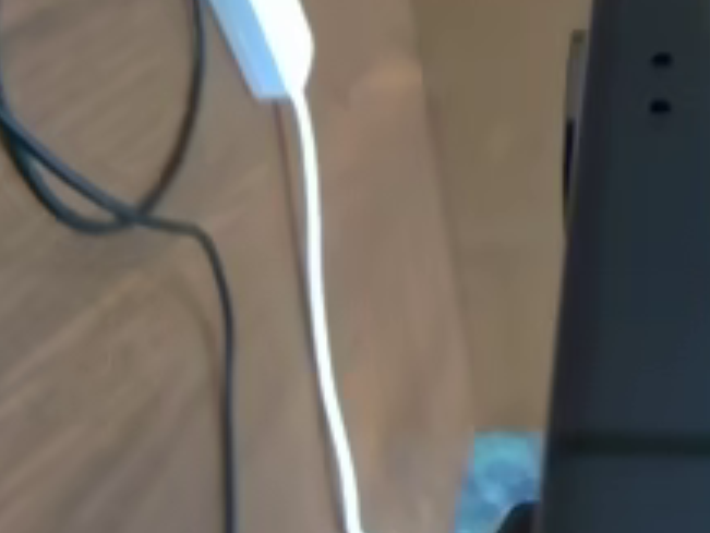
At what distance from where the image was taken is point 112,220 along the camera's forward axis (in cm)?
48.0

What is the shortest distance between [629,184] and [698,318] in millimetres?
15

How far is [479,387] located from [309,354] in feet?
1.63

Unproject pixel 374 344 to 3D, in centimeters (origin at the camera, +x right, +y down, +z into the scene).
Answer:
(1.8, 5.8, 82.2)

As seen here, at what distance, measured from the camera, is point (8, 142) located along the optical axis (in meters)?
0.42

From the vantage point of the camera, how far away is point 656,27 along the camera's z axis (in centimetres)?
10.4

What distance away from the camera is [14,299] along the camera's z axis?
0.42m

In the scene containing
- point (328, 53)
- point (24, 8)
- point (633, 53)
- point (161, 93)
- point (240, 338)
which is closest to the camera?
point (633, 53)

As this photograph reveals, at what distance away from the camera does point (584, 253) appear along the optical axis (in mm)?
85

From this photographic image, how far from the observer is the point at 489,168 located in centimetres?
105.9

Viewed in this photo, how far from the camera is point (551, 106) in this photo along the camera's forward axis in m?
1.02

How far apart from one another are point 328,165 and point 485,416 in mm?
504

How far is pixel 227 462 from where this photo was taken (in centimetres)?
57.2

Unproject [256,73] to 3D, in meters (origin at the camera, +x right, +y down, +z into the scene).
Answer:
(-0.053, -0.110, 0.621)

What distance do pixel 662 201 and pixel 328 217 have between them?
657mm

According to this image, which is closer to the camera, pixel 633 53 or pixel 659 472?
pixel 659 472

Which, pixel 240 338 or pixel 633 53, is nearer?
pixel 633 53

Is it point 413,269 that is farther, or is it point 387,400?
point 413,269

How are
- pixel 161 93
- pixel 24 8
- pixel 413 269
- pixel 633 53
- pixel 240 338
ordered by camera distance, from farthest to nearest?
1. pixel 413 269
2. pixel 240 338
3. pixel 161 93
4. pixel 24 8
5. pixel 633 53

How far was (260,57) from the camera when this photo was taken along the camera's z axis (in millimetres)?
609

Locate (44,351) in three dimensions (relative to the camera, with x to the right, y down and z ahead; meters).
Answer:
(-0.112, 0.030, 0.431)

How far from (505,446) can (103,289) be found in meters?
0.78

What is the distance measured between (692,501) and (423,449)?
877 mm
